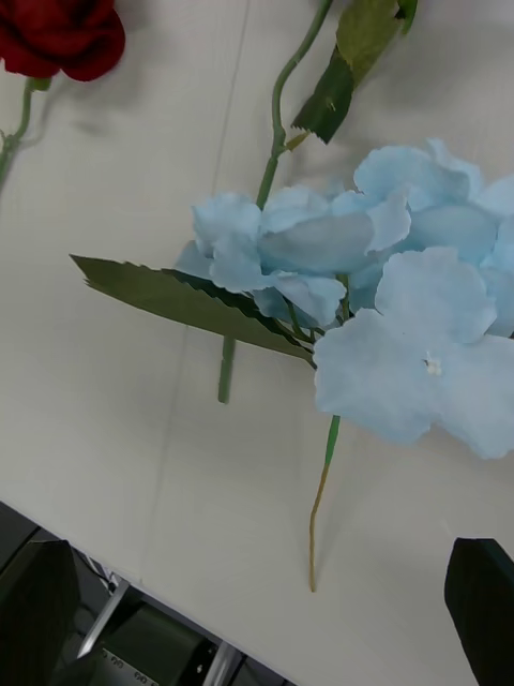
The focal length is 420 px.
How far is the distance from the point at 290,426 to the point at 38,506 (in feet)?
0.94

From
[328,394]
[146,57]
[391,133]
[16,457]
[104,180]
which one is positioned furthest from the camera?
[16,457]

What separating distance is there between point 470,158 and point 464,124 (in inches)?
0.63

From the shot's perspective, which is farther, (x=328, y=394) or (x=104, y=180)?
(x=104, y=180)

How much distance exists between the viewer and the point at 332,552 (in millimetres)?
287

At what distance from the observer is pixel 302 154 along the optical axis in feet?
0.77

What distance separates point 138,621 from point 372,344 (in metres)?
0.64

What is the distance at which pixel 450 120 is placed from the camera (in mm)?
203

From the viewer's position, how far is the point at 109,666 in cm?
50.4

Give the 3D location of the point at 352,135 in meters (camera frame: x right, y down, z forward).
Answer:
(0.054, -0.111, 0.222)

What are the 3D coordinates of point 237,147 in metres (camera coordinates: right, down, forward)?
(-0.008, -0.116, 0.247)

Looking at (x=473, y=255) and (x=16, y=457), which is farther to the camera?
(x=16, y=457)

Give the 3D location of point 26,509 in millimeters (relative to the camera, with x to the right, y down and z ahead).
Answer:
(-225, 165, 416)

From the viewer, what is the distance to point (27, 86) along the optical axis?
0.936ft

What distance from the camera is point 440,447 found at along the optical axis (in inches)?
9.53

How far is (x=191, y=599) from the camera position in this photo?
35.3 centimetres

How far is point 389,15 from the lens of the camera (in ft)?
0.62

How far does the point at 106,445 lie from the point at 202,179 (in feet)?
0.74

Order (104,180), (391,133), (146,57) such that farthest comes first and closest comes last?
(104,180) → (146,57) → (391,133)

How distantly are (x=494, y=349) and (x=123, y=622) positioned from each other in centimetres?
65.6

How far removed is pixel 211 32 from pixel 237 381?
0.684 feet

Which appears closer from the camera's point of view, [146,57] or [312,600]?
[146,57]

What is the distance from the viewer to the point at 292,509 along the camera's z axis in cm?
29.1
